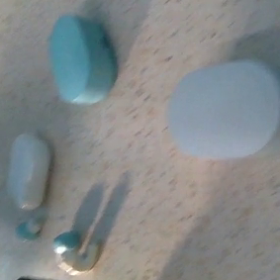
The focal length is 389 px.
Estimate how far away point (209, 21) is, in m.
0.20
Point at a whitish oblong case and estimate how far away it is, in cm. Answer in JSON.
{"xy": [29, 170], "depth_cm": 30.6}
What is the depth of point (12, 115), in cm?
36.7
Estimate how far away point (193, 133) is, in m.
0.17
